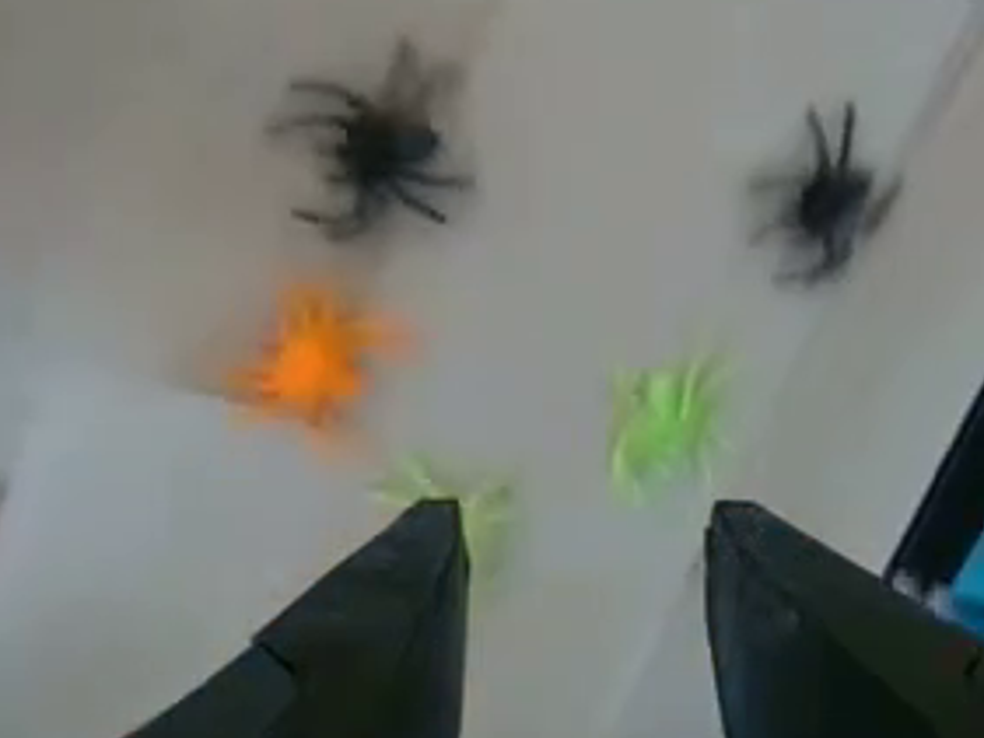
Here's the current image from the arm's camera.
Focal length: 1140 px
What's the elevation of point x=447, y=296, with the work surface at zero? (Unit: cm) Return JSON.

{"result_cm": 0.0}

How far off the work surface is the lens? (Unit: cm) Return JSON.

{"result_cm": 18.4}

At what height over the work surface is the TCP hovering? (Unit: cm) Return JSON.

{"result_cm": 9.9}

